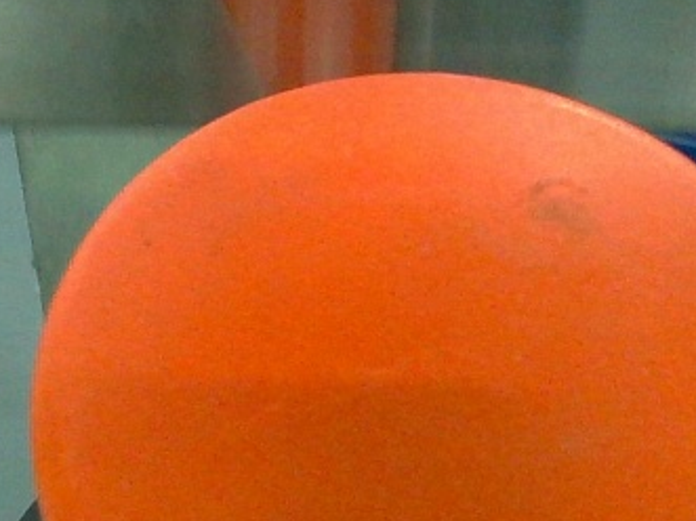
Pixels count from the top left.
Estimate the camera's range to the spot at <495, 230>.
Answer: around 2.7 in
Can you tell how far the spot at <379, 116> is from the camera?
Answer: around 3.0 in
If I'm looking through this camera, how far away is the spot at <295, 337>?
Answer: around 2.5 in
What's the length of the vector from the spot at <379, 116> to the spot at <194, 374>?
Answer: around 1.1 in
